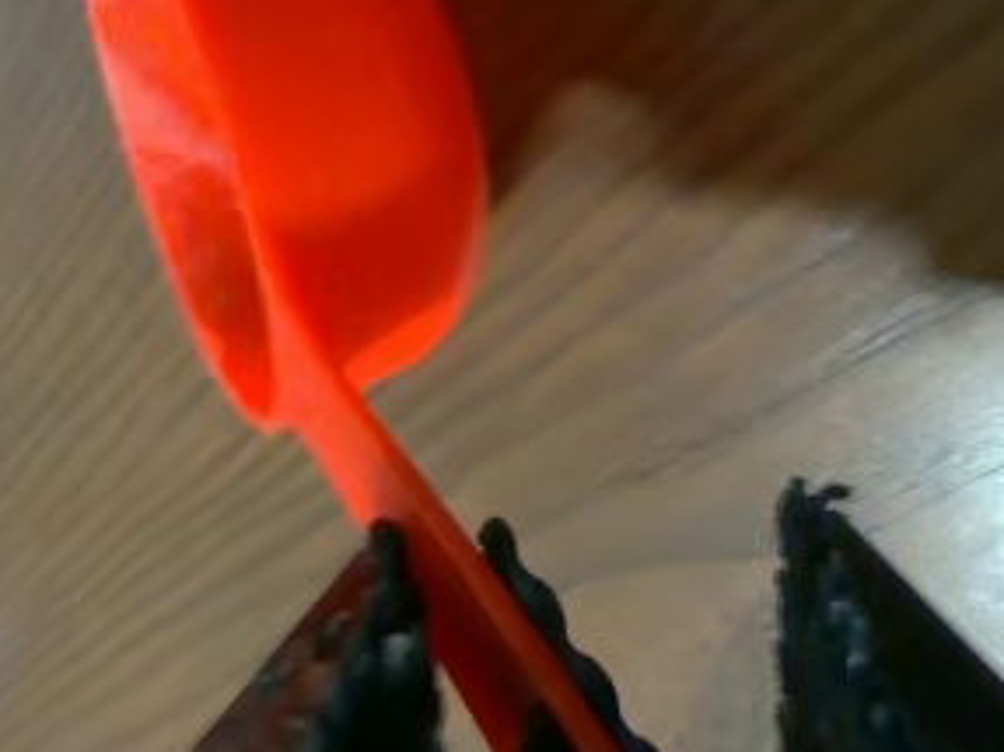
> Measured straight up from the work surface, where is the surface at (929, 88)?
around 0.0 centimeters
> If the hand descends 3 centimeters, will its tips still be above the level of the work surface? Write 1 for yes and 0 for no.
1
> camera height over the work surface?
around 12.2 centimeters
